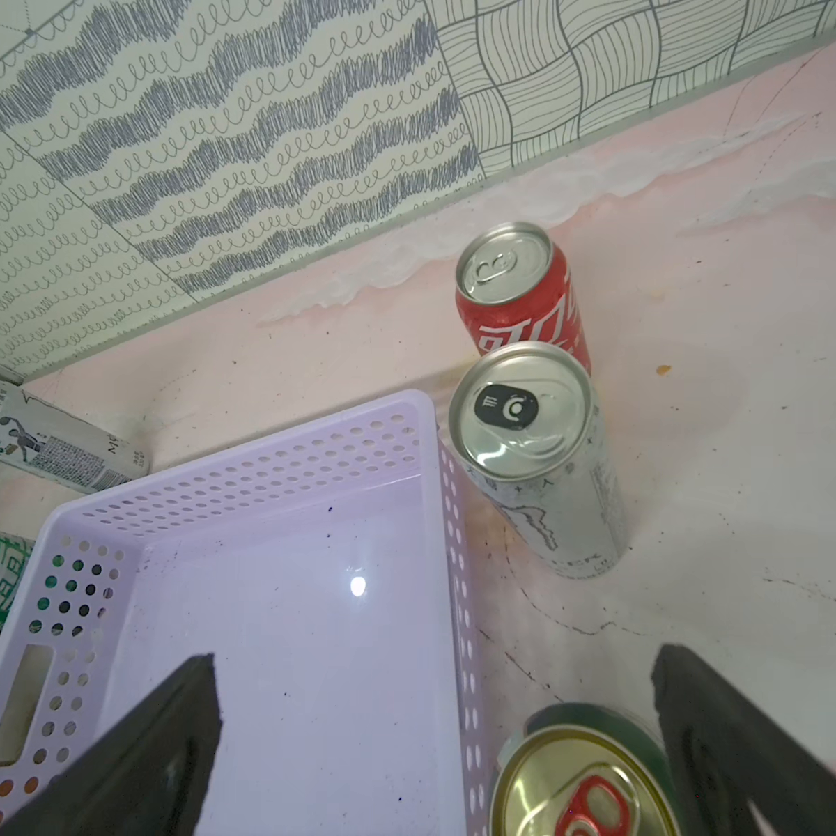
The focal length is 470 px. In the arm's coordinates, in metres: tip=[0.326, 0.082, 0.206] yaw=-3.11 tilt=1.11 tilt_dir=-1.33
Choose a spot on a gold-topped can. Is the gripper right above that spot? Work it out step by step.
Gold-topped can: pixel (585, 776)
Spot straight below the gripper: (531, 709)
Error right in the picture ≈ 0.015 m
Error up in the picture ≈ -0.017 m
Picture right, in the arm's axes = (cos(yaw), sin(yaw)) = (cos(-3.11), sin(-3.11)) = (-1.000, -0.032)
Picture up, in the arm's axes = (-sin(yaw), cos(yaw)) = (0.032, -1.000)
Move = error right · picture right + error up · picture up = 0.015 · (-1.000, -0.032) + (-0.017) · (0.032, -1.000) = (-0.016, 0.017) m
Target = tip + move = (0.326, 0.082) + (-0.016, 0.017) = (0.310, 0.099) m
Distance to move = √((-0.016)² + 0.017²) = 0.023 m
Lined up (within 0.02 m)? 0.023 ≥ 0.02, so no
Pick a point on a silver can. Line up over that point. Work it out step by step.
Silver can: pixel (524, 410)
Spot straight below the gripper: (531, 709)
Error right in the picture ≈ 0.017 m
Error up in the picture ≈ 0.085 m
Picture right, in the arm's axes = (cos(yaw), sin(yaw)) = (cos(-3.11), sin(-3.11)) = (-1.000, -0.032)
Picture up, in the arm's axes = (-sin(yaw), cos(yaw)) = (0.032, -1.000)
Move = error right · picture right + error up · picture up = 0.017 · (-1.000, -0.032) + 0.085 · (0.032, -1.000) = (-0.014, -0.086) m
Target = tip + move = (0.326, 0.082) + (-0.014, -0.086) = (0.312, -0.004) m
Distance to move = √((-0.014)² + (-0.086)²) = 0.087 m
Lined up to begin with (within 0.02 m)? 0.087 ≥ 0.02, so no
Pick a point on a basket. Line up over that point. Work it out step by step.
Basket: pixel (283, 555)
Spot straight below the gripper: (531, 709)
Error right in the picture ≈ -0.207 m
Error up in the picture ≈ 0.107 m
Picture right, in the arm's axes = (cos(yaw), sin(yaw)) = (cos(-3.11), sin(-3.11)) = (-1.000, -0.032)
Picture up, in the arm's axes = (-sin(yaw), cos(yaw)) = (0.032, -1.000)
Move = error right · picture right + error up · picture up = -0.207 · (-1.000, -0.032) + 0.107 · (0.032, -1.000) = (0.210, -0.100) m
Target = tip + move = (0.326, 0.082) + (0.210, -0.100) = (0.536, -0.018) m
Distance to move = √(0.210² + (-0.100)²) = 0.233 m
Lined up to begin with (within 0.02 m)? 0.233 ≥ 0.02, so no
